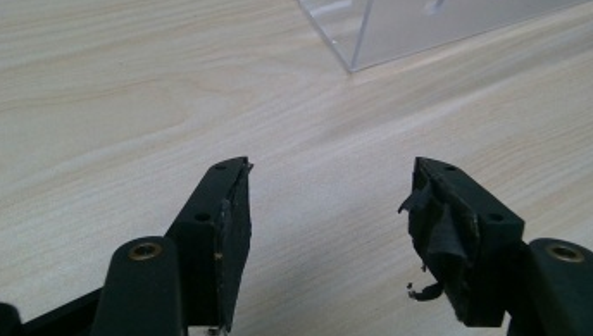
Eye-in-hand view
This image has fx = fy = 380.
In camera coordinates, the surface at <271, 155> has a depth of 16 cm.
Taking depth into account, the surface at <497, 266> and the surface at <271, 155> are 10 cm apart.
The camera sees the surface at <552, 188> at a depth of 16 cm.
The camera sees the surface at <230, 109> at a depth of 17 cm.
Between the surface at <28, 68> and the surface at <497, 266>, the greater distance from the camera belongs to the surface at <28, 68>.
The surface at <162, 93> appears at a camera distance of 17 cm.
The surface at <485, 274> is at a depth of 7 cm.
